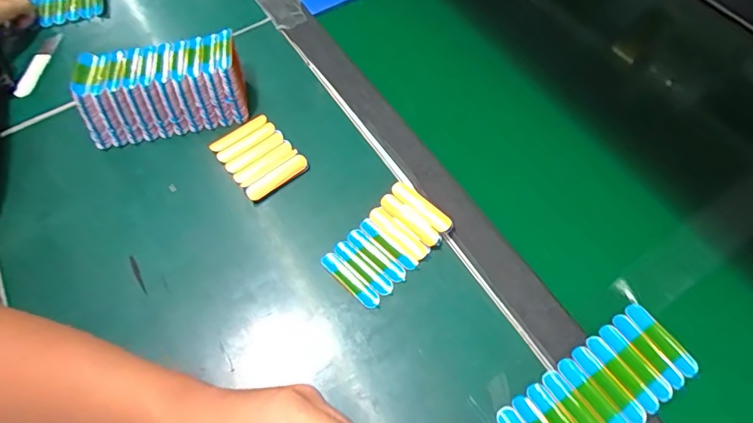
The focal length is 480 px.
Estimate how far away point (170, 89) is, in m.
0.46
